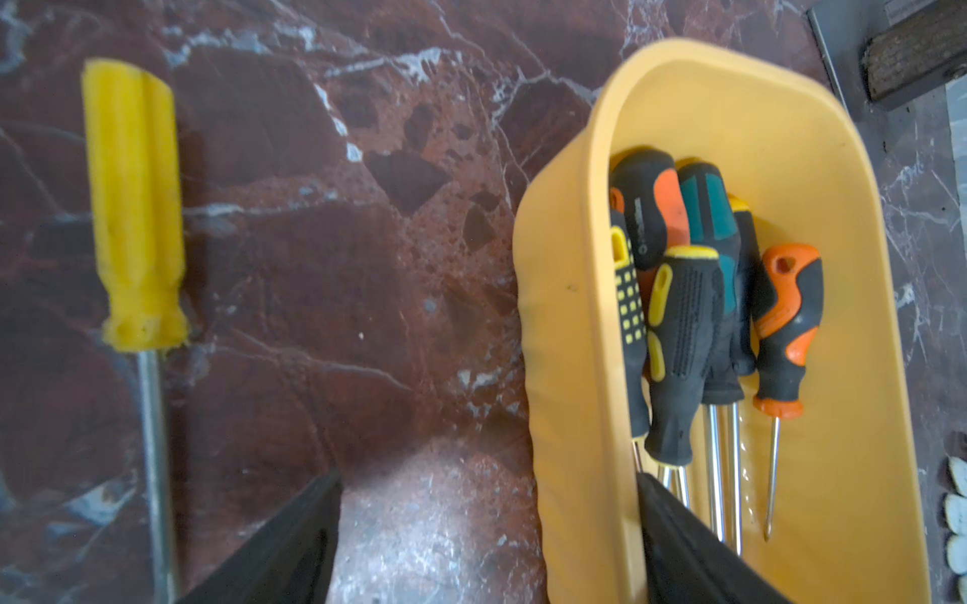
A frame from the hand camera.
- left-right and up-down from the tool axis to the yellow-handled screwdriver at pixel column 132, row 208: 87 millimeters to the left, 69 millimeters up.
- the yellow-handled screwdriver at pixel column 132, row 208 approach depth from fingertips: 23 millimeters.
